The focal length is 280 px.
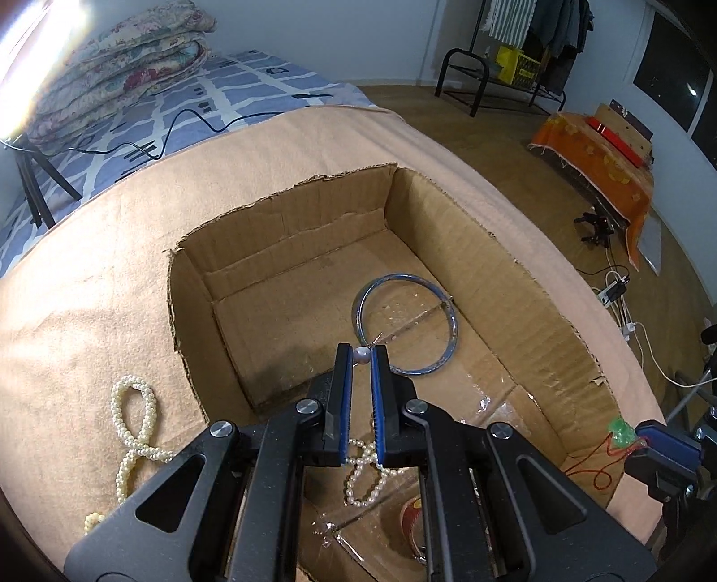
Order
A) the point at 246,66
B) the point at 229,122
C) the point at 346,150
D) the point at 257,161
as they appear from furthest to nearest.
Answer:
the point at 246,66 > the point at 229,122 > the point at 346,150 > the point at 257,161

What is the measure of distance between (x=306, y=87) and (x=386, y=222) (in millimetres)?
482

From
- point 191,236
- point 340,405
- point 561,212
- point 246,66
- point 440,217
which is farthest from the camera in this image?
point 561,212

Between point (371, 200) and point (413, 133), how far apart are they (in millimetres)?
245

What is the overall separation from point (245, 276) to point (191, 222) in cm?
10.3

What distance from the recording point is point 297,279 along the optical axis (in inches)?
7.51

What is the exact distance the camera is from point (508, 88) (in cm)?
174.3

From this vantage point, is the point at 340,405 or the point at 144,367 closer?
the point at 340,405

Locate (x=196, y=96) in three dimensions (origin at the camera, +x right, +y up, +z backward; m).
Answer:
(-0.392, 0.451, -0.466)

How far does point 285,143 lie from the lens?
0.977 ft

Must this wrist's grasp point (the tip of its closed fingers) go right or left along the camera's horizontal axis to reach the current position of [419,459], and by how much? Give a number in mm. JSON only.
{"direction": "right", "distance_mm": 17}

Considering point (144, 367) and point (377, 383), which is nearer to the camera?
point (377, 383)

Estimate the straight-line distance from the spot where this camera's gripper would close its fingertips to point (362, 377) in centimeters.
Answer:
3.7

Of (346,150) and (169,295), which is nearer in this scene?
(169,295)

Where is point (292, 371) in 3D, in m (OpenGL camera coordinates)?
(-0.039, -0.052, -0.155)

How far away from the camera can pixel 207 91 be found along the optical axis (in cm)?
47.9

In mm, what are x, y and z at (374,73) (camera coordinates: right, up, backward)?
(98, 1313, -1371)

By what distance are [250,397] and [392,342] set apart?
9.4 cm

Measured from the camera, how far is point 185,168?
26.1 cm

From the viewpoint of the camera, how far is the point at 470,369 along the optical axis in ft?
0.552

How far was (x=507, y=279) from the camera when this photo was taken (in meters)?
0.153

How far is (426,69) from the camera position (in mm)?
1479

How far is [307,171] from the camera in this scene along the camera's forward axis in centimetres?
27.1

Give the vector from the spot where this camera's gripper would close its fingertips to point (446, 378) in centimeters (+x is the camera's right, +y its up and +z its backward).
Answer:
(5.6, -2.6, -3.3)

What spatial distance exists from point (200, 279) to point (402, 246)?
15.0cm

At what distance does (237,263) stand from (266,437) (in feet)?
0.422

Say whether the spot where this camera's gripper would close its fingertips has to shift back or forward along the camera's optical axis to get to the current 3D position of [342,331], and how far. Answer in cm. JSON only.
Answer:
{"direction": "forward", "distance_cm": 4.3}
